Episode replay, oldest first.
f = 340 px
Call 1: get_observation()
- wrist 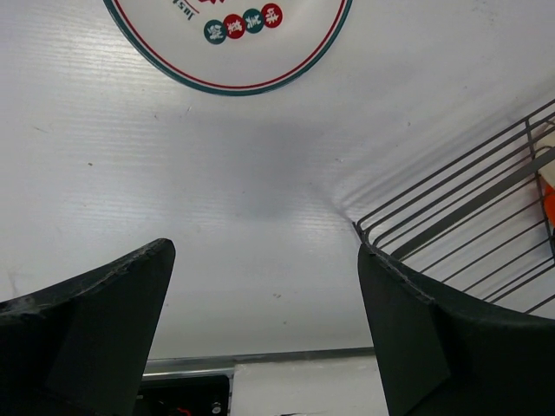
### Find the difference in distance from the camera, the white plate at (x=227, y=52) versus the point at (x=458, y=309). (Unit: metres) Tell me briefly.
by 0.182 meters

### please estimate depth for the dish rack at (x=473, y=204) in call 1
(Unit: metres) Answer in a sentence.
It's 0.367 meters away.

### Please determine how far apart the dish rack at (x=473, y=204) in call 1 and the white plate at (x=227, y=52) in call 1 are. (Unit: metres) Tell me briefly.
About 0.296 meters, straight-line.

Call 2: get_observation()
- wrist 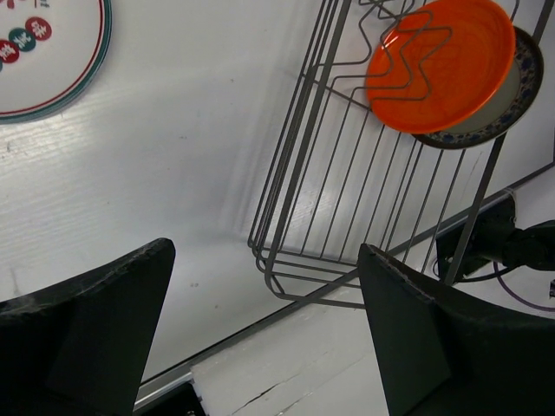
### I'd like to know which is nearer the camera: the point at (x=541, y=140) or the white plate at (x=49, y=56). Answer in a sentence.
The white plate at (x=49, y=56) is in front.

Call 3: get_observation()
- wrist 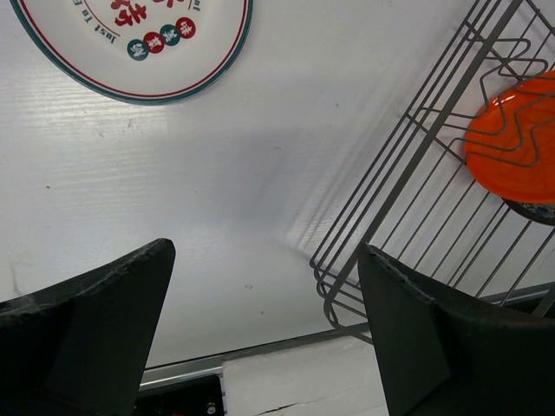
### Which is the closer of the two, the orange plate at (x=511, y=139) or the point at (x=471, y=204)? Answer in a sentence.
The orange plate at (x=511, y=139) is nearer.

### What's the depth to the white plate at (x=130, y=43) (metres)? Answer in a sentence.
I'd say 0.280 meters.

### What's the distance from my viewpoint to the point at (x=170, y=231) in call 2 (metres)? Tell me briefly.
0.350 meters from the camera.

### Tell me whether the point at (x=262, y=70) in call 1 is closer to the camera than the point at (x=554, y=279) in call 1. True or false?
true

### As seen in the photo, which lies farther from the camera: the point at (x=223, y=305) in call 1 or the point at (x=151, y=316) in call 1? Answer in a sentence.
The point at (x=223, y=305) in call 1 is further away.

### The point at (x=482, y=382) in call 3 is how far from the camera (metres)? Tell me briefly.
0.062 meters or so.

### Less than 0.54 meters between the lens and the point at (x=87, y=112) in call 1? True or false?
true

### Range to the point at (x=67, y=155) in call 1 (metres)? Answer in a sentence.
It's 0.275 meters away.

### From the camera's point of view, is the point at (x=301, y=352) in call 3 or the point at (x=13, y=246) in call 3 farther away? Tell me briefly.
Probably the point at (x=301, y=352) in call 3.

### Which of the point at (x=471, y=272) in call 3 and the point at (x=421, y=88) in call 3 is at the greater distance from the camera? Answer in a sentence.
My answer is the point at (x=471, y=272) in call 3.

